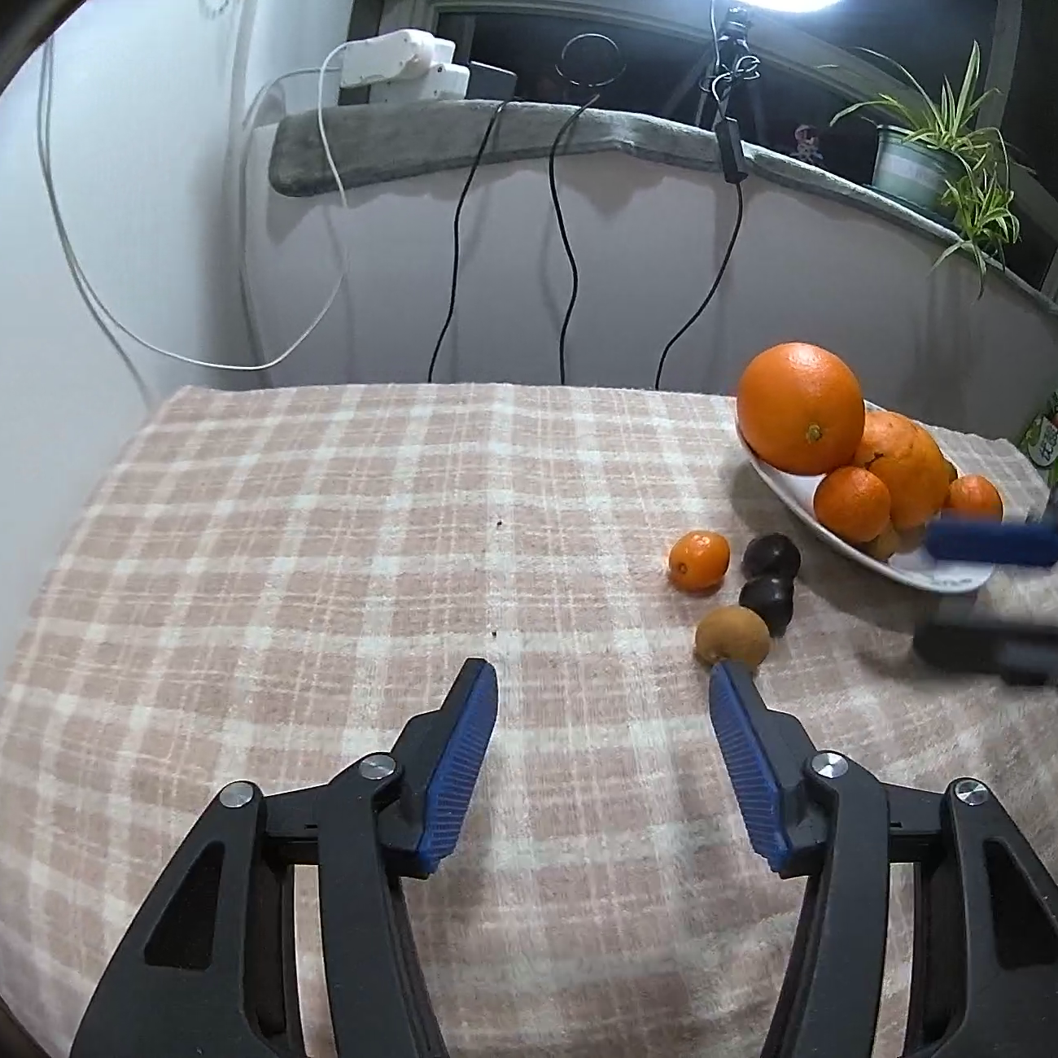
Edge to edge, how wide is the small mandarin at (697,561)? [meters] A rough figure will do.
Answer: 0.03 m
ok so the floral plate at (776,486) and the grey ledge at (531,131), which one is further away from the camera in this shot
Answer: The grey ledge
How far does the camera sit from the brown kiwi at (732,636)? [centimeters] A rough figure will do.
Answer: 17 cm
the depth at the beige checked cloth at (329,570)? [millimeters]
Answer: 187 mm
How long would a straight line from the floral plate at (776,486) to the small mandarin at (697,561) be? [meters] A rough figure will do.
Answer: 0.06 m
